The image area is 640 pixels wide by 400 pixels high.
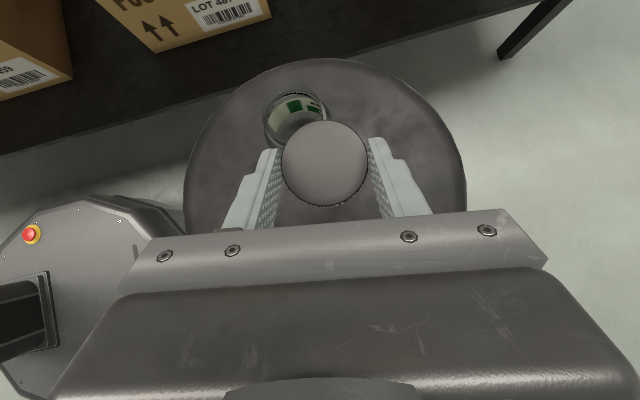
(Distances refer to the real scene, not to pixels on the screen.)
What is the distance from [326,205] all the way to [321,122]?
0.168 feet

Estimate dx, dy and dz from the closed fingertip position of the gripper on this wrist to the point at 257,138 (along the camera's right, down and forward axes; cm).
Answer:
(-7.3, -4.3, 12.8)

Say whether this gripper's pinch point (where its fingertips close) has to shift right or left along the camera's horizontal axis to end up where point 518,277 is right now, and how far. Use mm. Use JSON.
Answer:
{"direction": "right", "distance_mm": 42}

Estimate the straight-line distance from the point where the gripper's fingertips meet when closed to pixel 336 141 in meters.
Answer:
0.013

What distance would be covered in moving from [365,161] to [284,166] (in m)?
0.050

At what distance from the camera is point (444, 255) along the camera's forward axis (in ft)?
0.212

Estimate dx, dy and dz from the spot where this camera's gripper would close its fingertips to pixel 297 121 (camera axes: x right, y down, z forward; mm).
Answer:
(-28, -61, 126)

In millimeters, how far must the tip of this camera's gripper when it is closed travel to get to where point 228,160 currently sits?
168

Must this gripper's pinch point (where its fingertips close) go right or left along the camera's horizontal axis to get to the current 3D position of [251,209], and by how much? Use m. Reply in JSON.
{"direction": "left", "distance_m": 0.032}

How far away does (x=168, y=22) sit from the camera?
556 millimetres

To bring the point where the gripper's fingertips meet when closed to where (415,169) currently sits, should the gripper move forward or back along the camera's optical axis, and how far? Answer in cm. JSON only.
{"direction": "forward", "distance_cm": 11.1}

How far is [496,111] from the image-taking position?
0.816m

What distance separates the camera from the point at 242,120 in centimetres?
29.3

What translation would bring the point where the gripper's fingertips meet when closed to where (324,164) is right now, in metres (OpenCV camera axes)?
(0.000, 0.005, -0.005)

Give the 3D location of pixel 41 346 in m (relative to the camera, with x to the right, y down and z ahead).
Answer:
(-0.640, 0.337, 0.589)

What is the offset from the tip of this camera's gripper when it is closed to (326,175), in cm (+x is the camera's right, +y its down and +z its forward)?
(0.2, 1.2, -0.5)

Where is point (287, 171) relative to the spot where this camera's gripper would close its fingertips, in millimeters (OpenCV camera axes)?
(-23, 9, -3)

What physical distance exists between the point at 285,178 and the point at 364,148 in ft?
0.169

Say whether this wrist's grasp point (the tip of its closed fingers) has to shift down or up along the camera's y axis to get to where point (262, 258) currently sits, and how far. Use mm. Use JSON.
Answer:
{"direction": "down", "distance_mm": 43}

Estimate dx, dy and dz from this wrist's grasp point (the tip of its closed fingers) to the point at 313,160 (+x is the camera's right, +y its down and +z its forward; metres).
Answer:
(-0.006, 0.003, -0.004)
